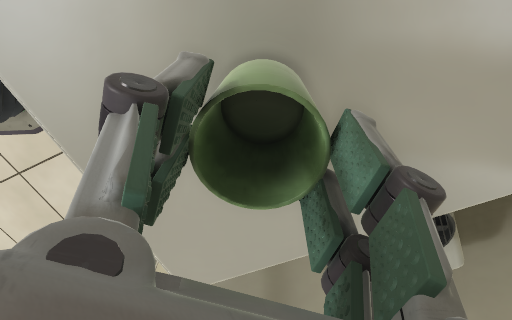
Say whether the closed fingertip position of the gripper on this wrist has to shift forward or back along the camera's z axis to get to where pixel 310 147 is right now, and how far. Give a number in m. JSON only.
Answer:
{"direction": "forward", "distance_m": 0.028}

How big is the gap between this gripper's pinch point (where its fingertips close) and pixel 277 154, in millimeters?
53

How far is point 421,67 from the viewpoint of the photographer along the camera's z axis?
195 mm

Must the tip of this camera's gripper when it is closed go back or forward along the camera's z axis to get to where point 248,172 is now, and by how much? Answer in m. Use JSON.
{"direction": "forward", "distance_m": 0.040}

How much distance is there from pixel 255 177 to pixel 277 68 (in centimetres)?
5.5

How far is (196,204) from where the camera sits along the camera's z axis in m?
0.26

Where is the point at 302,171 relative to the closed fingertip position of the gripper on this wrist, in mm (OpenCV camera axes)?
(21, 8, 26)

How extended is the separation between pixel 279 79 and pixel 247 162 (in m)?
0.06

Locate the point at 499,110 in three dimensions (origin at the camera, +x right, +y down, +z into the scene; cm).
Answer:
(15.6, -3.2, 20.6)

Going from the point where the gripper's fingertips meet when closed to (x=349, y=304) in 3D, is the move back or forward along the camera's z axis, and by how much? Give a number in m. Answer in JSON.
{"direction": "back", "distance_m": 0.041}

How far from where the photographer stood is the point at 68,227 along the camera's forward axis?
4.0 cm

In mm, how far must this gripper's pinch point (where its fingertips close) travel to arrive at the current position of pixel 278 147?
59

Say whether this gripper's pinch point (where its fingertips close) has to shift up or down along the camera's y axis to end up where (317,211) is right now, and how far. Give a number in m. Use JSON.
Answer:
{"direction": "down", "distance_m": 0.023}

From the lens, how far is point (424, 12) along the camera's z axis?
0.18 meters

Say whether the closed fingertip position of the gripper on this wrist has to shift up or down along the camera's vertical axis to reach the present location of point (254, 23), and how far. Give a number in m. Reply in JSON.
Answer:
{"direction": "up", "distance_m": 0.077}

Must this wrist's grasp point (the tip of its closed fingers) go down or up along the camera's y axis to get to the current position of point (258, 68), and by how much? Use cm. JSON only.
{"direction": "up", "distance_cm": 4.0}

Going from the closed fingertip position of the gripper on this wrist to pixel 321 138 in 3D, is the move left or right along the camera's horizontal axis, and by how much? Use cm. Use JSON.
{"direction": "right", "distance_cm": 2.6}

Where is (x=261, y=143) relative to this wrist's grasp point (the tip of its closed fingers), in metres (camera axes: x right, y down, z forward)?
(0.002, -0.008, 0.064)

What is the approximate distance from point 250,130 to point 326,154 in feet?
0.22

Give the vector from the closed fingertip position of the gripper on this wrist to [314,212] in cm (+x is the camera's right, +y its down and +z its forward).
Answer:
(2.3, 2.4, 0.5)
